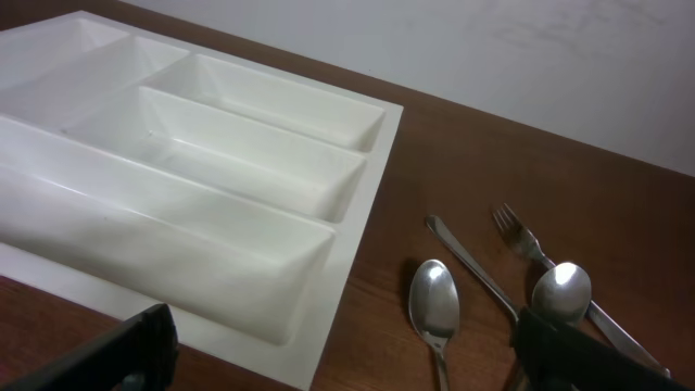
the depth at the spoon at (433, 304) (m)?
0.257 meters

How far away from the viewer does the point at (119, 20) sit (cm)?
57.7 centimeters

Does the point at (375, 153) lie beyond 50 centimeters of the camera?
no

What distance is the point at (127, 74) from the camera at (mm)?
434 millimeters

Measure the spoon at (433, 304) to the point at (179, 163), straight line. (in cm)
26.9 centimeters

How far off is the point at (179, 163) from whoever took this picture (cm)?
34.6 centimeters

